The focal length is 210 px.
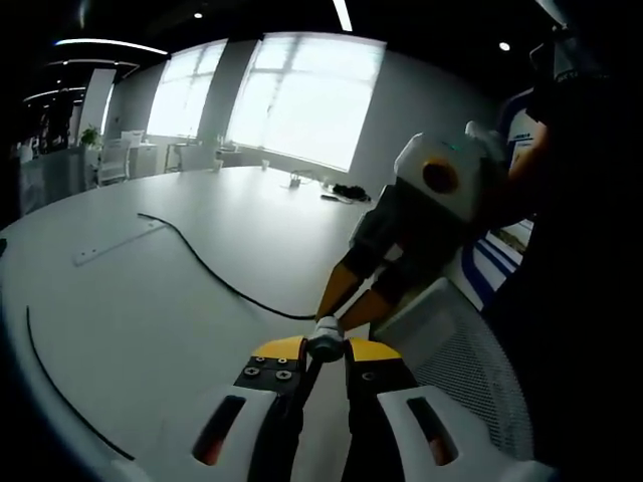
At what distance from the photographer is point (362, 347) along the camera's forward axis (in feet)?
0.31

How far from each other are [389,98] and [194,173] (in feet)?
6.84

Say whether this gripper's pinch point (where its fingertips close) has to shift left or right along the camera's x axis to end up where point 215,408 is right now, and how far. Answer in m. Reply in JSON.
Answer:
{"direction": "left", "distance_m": 0.038}

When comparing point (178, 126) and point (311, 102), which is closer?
point (311, 102)

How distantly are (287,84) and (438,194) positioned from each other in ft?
9.79

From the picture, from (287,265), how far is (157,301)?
0.994 ft

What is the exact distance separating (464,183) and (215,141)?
11.419 feet

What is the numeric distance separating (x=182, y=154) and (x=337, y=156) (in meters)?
1.71

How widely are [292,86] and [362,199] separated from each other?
6.252 feet

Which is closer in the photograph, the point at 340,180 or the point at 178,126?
the point at 340,180

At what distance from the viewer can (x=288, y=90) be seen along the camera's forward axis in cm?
224.0

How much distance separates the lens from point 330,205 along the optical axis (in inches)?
46.10

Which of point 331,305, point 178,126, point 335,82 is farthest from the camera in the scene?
point 178,126

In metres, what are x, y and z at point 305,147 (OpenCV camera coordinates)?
(-0.235, -1.192, 2.434)

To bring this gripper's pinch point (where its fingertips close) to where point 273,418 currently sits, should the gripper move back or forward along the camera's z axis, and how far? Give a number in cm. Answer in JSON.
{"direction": "back", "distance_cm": 6.9}

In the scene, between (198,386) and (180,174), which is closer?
(198,386)

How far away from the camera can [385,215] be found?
0.17 meters

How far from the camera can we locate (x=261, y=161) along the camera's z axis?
2616mm

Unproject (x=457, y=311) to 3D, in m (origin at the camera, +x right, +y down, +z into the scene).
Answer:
(0.183, 0.094, 0.241)

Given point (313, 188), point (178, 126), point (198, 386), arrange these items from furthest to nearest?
point (178, 126), point (313, 188), point (198, 386)

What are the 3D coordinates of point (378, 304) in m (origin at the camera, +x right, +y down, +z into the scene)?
(0.038, 0.044, 0.145)

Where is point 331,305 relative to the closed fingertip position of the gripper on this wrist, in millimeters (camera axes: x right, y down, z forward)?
(1, -13, 37)

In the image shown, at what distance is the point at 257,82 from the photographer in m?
2.31

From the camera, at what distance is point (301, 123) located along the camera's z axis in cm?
234.7

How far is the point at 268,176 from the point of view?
1.53 m

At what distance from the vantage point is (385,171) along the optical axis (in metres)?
2.18

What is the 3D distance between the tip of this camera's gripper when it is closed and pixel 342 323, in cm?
3.0
